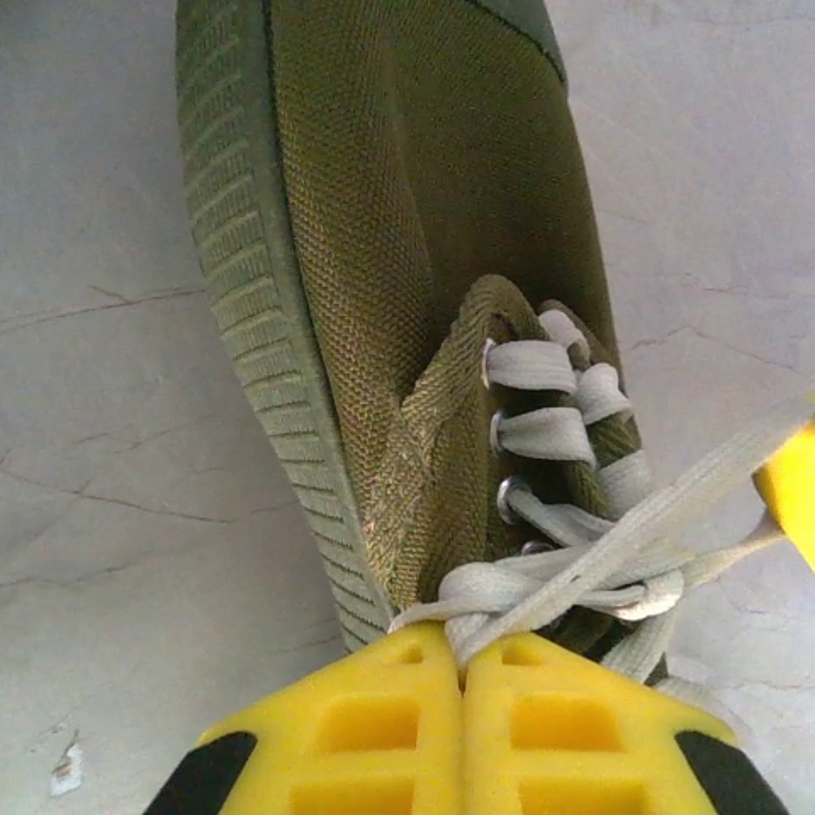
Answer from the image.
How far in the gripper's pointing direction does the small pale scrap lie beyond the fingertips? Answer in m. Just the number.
0.016
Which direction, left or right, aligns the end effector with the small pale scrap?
left
